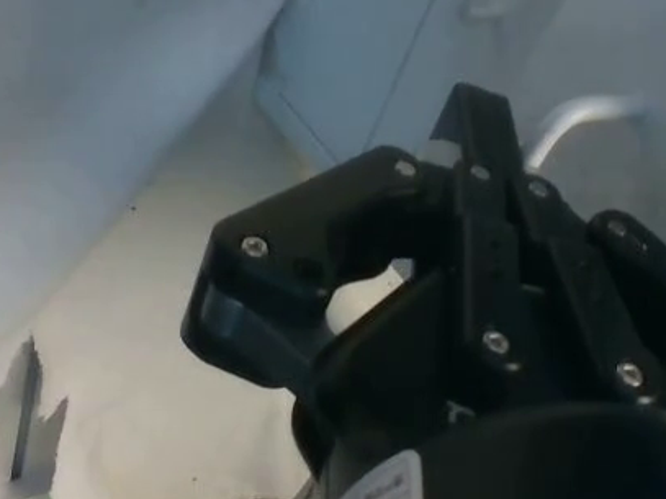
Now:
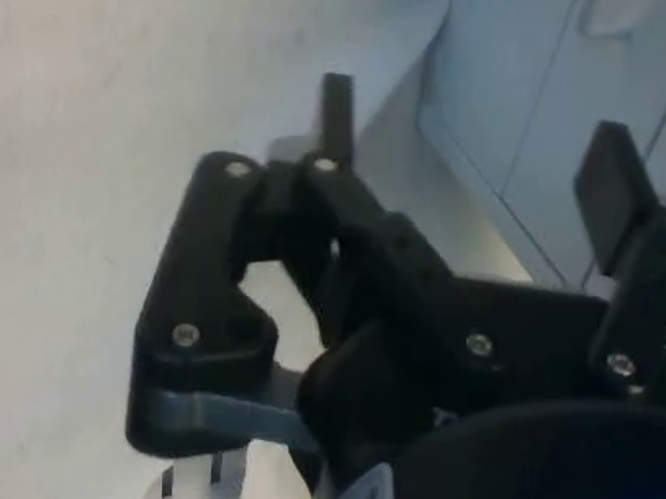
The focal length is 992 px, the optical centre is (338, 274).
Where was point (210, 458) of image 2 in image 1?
[13, 454]
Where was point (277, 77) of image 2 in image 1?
[116, 44]
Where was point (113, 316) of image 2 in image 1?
out of view
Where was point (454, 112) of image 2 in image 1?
[298, 88]
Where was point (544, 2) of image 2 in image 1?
out of view
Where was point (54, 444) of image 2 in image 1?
out of view
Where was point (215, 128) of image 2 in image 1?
[44, 97]
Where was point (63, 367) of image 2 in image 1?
out of view
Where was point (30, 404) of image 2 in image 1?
out of view
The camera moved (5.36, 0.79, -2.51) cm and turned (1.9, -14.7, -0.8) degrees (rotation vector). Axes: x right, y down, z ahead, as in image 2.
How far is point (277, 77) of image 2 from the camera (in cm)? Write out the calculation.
Same point in image 1: (116, 44)
Lens distortion: small
Without the rotation = (116, 44) rotated by (-1.9, 14.7, 0.8) degrees = (378, 82)
Parallax in x = 378 - 277 = 101 px
Pixels from centre = 378 - 338 = 40 px
Depth = (focal length × move right - pixels from centre × move ahead) / parallax = (992 × 5.36 - 40 × (-2.51)) / 101 = (5317.12 - (-100.4)) / 101 = 5417.52 / 101 = 53.6 cm
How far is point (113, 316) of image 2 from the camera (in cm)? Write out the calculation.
Same point in image 1: out of view, so can't triangulate
Estimated depth ≈ 61.6 cm
